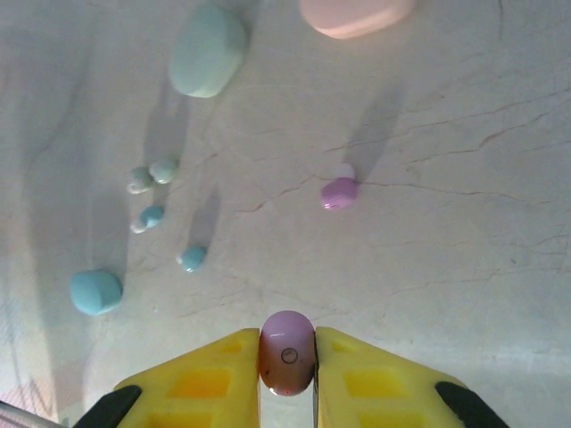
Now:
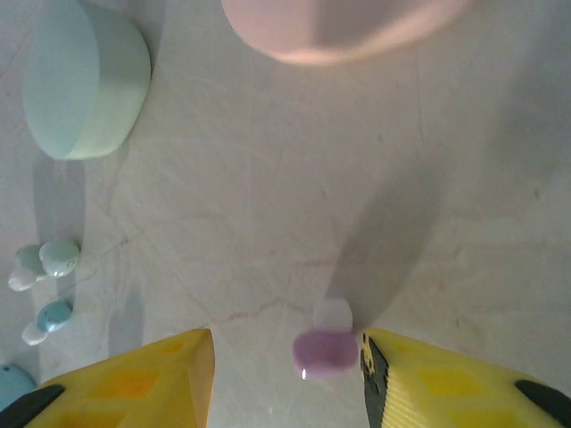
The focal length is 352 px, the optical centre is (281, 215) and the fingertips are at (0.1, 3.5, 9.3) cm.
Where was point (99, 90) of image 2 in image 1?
[222, 54]
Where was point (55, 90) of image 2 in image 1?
[194, 55]
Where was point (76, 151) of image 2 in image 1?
[198, 91]
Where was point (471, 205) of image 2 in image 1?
[414, 106]
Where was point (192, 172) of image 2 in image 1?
[265, 105]
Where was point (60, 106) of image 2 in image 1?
[195, 64]
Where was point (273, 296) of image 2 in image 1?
[309, 174]
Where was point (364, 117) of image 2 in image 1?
[365, 66]
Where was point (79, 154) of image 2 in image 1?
[198, 94]
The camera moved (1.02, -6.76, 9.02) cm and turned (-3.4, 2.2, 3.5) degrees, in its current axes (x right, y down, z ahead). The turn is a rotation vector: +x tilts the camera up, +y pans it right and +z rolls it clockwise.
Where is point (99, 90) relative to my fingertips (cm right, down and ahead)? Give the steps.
In image 1: (222, 54)
Lens distortion: small
Without the rotation = (222, 54) rotated by (3.4, -2.2, -3.5) degrees = (195, 31)
Shift in x = 195 - 99 = 96 px
Pixels from centre = 195 - 281 = -86 px
Depth = (focal length * move right - pixels from centre * move ahead) / shift = (352 * 1.02 - (-86) * 9.02) / 96 = (359.04 - (-775.72)) / 96 = 1134.76 / 96 = 11.8 cm
Right of the camera = (x - centre x) * depth / focal length = (99 - 281) * 11.8 / 352 = -6.1 cm
Down from the camera = (y - centre y) * depth / focal length = (90 - 215) * 11.8 / 352 = -4.2 cm
From the fingertips = (right, down, depth) - fingertips = (-6.1, -4.2, 11.8) - (0.1, 3.5, 9.3) = (-6.2, -7.7, 2.5) cm
Would the fingertips close on that exact spot? no
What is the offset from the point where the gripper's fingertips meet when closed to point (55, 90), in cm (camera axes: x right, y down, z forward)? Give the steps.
In image 1: (194, 55)
Lens distortion: small
Without the rotation = (194, 55) rotated by (3.4, -2.2, -3.5) degrees = (166, 33)
Shift in x = 166 - 55 = 111 px
Pixels from centre = 166 - 281 = -115 px
Depth = (focal length * move right - pixels from centre * move ahead) / shift = (352 * 1.02 - (-115) * 9.02) / 111 = (359.04 - (-1037.3)) / 111 = 1396.34 / 111 = 12.6 cm
Right of the camera = (x - centre x) * depth / focal length = (55 - 281) * 12.6 / 352 = -8.1 cm
Down from the camera = (y - centre y) * depth / focal length = (90 - 215) * 12.6 / 352 = -4.5 cm
From the fingertips = (right, down, depth) - fingertips = (-8.1, -4.5, 12.6) - (0.1, 3.5, 9.3) = (-8.2, -8.0, 3.3) cm
Would the fingertips close on that exact spot? no
